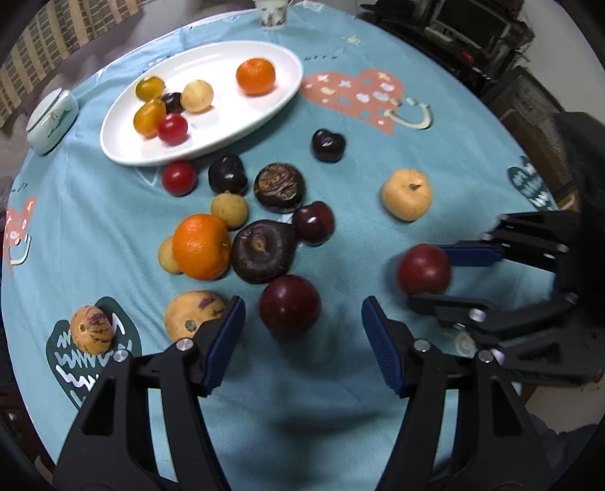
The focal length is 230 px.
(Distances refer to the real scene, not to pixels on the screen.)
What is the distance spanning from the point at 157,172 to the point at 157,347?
0.521ft

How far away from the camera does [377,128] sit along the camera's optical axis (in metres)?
0.224

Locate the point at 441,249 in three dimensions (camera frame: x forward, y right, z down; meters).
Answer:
(0.135, 0.092, 0.007)

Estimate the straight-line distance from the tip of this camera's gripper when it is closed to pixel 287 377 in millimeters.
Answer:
60

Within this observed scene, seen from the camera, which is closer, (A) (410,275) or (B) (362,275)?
(A) (410,275)

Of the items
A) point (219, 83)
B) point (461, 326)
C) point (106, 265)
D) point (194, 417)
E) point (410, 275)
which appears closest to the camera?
point (194, 417)

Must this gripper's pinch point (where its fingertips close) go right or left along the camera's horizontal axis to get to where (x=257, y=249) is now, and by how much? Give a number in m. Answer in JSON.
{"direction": "left", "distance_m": 0.029}

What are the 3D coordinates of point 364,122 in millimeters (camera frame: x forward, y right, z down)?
(226, 68, -129)

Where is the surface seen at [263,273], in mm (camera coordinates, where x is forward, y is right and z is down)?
(146, -25, 22)

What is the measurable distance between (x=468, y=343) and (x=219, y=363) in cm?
19.1

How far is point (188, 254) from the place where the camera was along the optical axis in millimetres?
130

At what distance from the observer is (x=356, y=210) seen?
0.188 meters

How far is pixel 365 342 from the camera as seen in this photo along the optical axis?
0.149 metres

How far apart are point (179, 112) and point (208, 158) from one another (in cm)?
9.0

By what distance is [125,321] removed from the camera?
0.141 metres

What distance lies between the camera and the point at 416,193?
0.545 ft

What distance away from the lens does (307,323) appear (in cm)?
12.9

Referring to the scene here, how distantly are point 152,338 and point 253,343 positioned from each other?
0.081 meters

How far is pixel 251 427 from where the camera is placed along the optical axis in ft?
0.396

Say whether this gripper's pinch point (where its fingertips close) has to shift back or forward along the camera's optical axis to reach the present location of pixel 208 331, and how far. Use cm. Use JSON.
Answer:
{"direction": "back", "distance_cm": 4.6}

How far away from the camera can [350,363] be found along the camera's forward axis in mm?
143

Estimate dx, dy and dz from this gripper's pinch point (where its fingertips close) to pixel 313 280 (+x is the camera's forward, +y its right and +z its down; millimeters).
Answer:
(34, 8, -6)

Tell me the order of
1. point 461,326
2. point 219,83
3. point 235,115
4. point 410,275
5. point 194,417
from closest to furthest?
point 194,417 → point 461,326 → point 410,275 → point 235,115 → point 219,83

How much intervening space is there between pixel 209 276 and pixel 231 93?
0.716 feet

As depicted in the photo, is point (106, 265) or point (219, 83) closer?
point (106, 265)

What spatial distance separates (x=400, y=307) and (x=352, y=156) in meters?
0.142

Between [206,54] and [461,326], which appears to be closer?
[461,326]
